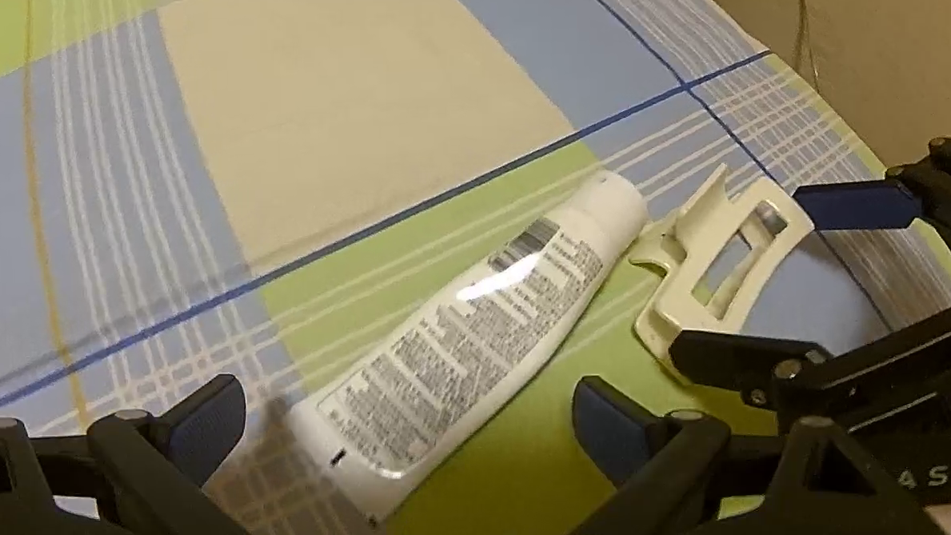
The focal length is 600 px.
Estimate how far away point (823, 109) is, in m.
0.26
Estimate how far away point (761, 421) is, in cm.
17.4
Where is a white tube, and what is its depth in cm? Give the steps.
Position in the image: (467, 340)
Endpoints: (441, 288), (527, 383)
Span in pixels = √((527 − 441)² + (383 − 288)²) = 128 px
Real span ≈ 4.0 cm
Distance = focal length × real span ÷ span in pixels = 600 × 4.0 ÷ 128 = 18.8 cm
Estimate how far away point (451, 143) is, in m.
0.23
